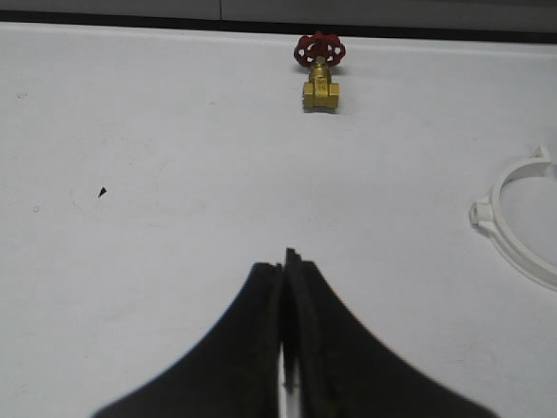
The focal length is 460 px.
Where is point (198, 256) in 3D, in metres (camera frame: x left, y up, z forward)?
(0.062, -0.037, 0.362)

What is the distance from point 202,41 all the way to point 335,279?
1.019 feet

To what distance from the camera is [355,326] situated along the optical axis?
8.8 centimetres

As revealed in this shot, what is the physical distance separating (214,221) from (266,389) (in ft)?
1.041

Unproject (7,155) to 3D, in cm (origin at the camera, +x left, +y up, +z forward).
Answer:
(23.6, 4.7, 40.9)

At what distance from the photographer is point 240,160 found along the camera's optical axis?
418 mm

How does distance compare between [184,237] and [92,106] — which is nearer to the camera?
[184,237]

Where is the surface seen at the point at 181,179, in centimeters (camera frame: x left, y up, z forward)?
(8.4, 2.6, 40.3)

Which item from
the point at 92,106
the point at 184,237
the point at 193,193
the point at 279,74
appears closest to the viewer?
the point at 184,237

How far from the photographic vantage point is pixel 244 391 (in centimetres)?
6.6

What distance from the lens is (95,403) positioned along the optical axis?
30.2 centimetres

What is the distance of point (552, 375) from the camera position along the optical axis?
0.321 m

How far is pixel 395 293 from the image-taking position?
1.151 feet

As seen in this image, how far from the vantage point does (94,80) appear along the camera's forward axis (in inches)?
18.38

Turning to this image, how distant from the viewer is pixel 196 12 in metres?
0.514

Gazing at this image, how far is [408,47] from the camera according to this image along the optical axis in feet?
1.697

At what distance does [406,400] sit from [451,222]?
0.349 meters

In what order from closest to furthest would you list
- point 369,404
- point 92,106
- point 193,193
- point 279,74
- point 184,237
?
point 369,404 < point 184,237 < point 193,193 < point 92,106 < point 279,74

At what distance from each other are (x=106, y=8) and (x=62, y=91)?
0.405ft

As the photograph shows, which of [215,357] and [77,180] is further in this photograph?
[77,180]

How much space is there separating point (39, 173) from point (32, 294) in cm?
11.2

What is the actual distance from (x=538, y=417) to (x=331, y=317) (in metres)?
0.289

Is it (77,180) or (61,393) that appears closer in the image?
(61,393)
